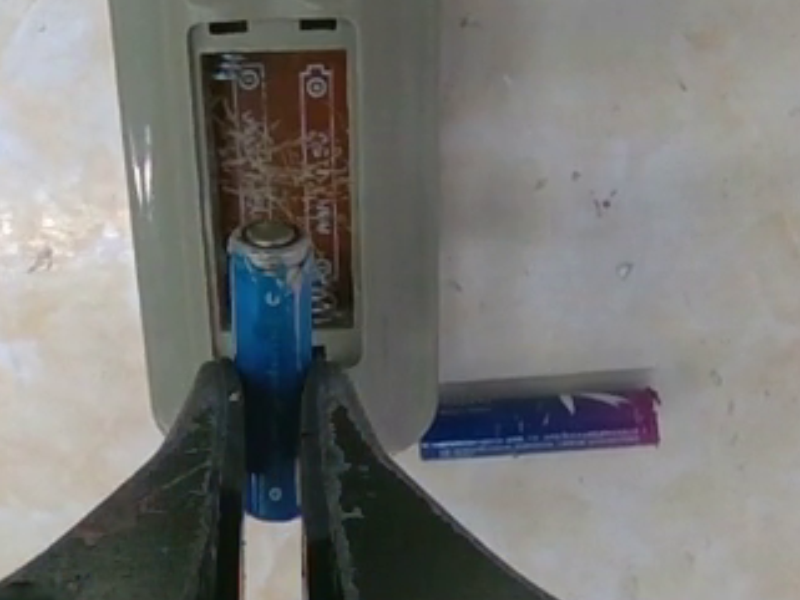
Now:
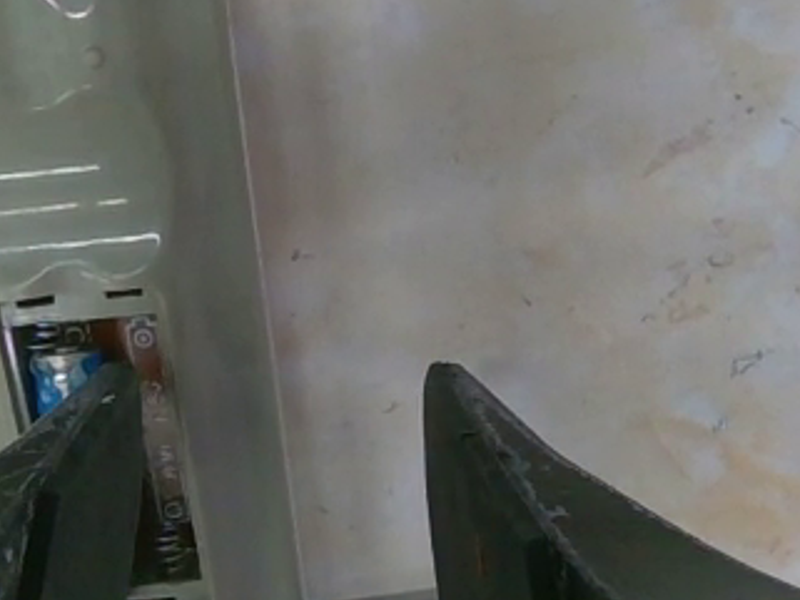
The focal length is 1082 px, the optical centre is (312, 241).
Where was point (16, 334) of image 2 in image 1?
[204, 61]
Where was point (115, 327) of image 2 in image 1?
[298, 65]
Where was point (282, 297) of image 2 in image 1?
[445, 65]
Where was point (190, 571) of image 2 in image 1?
[340, 321]
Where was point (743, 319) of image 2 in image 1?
out of view
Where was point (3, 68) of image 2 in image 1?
out of view
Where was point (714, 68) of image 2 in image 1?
out of view
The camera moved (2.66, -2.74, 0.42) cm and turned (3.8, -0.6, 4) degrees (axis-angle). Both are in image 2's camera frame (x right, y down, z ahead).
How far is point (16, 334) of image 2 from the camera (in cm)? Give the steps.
In image 1: (204, 61)
Lens distortion: small
Corrected for the turn = (204, 61) rotated by (-3.8, 0.6, -4) degrees = (207, 142)
Shift in y = 142 - 334 = -192 px
Pixels from centre = 142 - 241 = -99 px
Depth = (focal length * move down - pixels from centre * move ahead) / shift = (1082 * (-2.74) - (-99) * 0.42) / (-192) = (-2964.68 - (-41.58)) / (-192) = -2923.1 / (-192) = 15.2 cm
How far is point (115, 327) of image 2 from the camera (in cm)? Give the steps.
In image 1: (298, 65)
Lens distortion: small
Corrected for the turn = (298, 65) rotated by (-3.8, 0.6, -4) degrees = (300, 139)
Shift in y = 139 - 327 = -188 px
Pixels from centre = 139 - 241 = -102 px
Depth = (focal length * move down - pixels from centre * move ahead) / shift = (1082 * (-2.74) - (-102) * 0.42) / (-188) = (-2964.68 - (-42.84)) / (-188) = -2921.84 / (-188) = 15.5 cm
